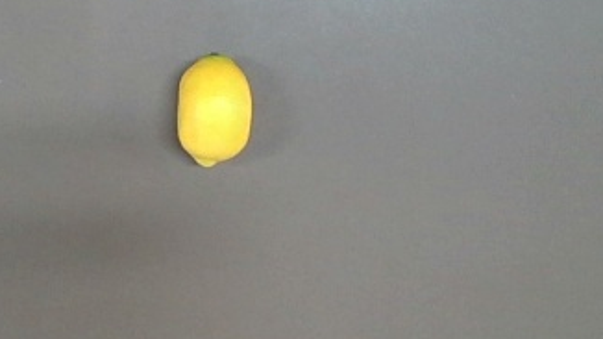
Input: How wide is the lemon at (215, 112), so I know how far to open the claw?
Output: 5.7 centimeters.
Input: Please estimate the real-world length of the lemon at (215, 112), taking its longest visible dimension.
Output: 8.7 centimeters.
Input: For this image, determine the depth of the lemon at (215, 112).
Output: 55.8 centimeters.
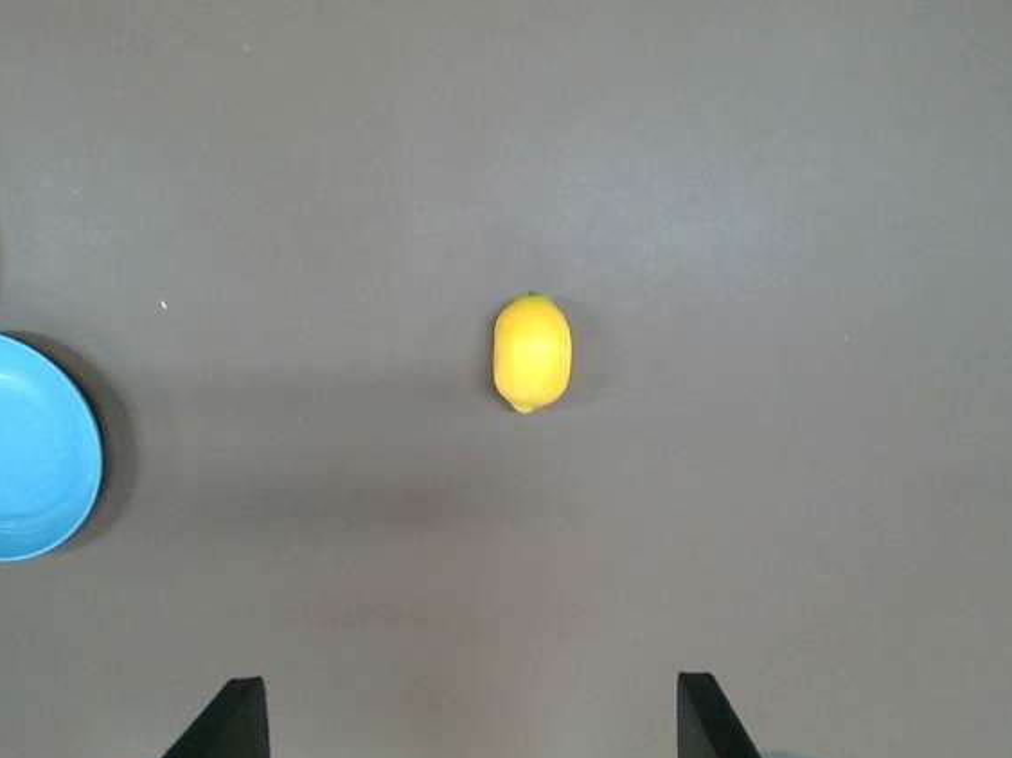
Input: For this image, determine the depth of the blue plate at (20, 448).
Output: 58.9 centimeters.
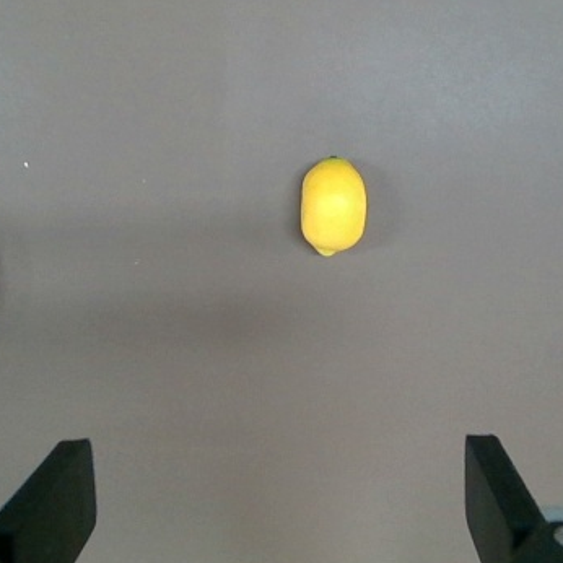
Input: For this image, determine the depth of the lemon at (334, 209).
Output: 55.8 centimeters.
